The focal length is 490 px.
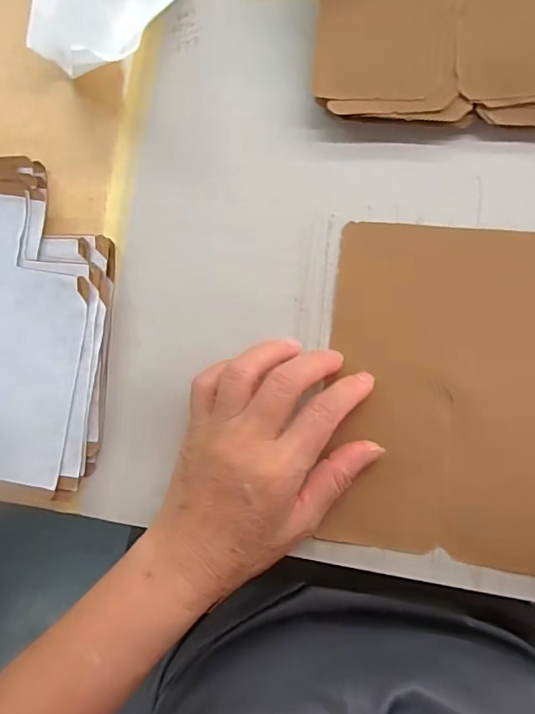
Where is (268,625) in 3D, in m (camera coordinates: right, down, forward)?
(0.000, 0.174, 0.330)

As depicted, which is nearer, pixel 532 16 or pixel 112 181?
pixel 532 16

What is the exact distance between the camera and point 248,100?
31.6 cm

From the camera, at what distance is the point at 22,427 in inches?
12.19

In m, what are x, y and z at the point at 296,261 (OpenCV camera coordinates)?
(0.018, -0.061, 0.308)

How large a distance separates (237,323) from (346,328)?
2.69 inches

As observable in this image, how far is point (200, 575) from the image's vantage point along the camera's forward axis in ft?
0.865

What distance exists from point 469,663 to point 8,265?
1.213 ft

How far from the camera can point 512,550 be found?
0.956ft

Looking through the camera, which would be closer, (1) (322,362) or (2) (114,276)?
(1) (322,362)

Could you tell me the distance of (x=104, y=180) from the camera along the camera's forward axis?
0.323m

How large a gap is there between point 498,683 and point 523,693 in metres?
0.012

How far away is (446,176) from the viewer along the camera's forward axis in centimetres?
29.9

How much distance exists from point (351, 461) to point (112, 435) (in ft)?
0.505

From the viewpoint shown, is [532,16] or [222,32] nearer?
[532,16]

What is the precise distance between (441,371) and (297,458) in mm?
108

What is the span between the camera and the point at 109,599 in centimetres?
26.9

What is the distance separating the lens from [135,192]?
12.60 inches

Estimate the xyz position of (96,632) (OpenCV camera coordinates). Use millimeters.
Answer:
(-90, 144, 263)

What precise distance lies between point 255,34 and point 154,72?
73mm

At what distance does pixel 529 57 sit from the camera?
0.270 metres
